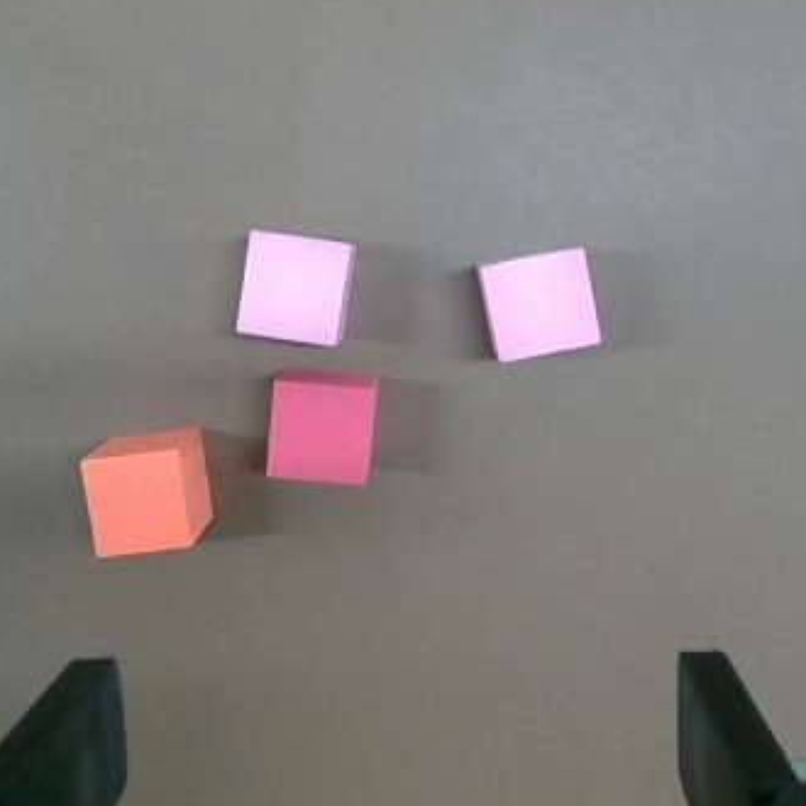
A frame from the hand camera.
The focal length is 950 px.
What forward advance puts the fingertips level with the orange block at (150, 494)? around 15.6 in
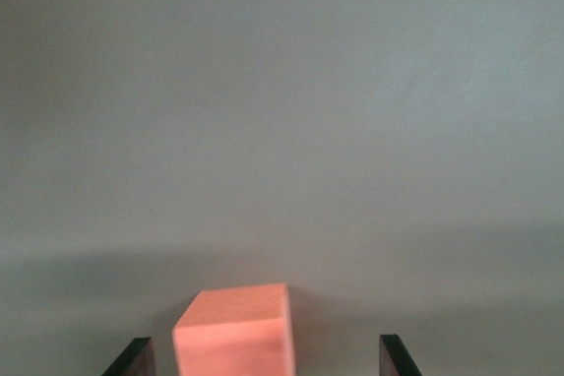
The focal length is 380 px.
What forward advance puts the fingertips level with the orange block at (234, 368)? around 1.2 in
